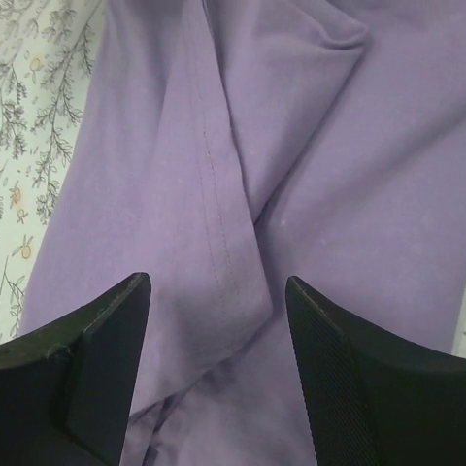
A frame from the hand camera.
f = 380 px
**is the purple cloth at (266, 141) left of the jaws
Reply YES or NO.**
NO.

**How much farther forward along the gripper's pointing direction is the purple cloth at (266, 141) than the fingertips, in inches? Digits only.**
2.1

